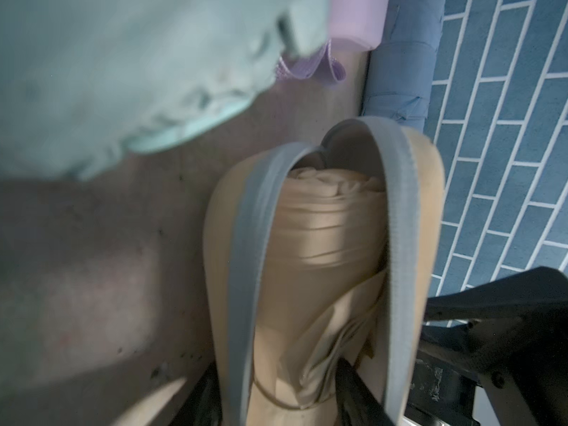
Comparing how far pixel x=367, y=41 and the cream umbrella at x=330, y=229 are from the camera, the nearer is the cream umbrella at x=330, y=229.
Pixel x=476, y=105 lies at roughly 453mm from the camera.
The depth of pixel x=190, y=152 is 65mm.
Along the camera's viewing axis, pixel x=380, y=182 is 74mm out.
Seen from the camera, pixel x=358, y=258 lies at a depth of 71mm.
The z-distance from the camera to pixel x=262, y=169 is 69mm.
